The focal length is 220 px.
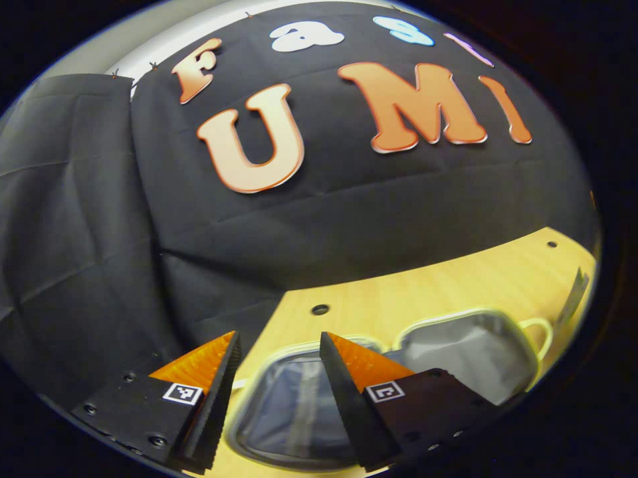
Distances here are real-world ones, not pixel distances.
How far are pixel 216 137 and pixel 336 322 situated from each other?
0.701 meters

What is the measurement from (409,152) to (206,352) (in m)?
0.625

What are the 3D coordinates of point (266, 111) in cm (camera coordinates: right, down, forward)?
(-13.1, -42.0, 49.5)

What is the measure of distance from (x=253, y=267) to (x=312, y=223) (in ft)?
0.870

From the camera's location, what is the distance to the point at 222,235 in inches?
25.42

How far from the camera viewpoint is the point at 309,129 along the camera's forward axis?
0.514 meters

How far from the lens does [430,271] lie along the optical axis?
61.6 centimetres

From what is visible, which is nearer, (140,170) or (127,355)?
(127,355)

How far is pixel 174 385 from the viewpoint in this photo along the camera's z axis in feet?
0.169

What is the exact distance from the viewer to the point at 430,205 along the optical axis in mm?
561

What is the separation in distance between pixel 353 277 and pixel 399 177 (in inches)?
15.05

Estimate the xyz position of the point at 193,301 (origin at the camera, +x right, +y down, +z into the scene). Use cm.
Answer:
(-46.1, 26.9, 66.5)

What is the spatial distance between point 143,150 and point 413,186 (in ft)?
3.079

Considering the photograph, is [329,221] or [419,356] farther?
[329,221]

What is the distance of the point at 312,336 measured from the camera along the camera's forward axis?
0.452 m

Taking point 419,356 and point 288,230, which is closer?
point 419,356

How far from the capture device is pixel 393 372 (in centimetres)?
8.3

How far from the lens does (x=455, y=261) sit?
620 millimetres

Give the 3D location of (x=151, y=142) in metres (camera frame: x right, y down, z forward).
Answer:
(-0.597, -0.427, 0.531)

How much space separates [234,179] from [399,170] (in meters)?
0.481

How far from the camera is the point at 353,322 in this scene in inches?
19.00
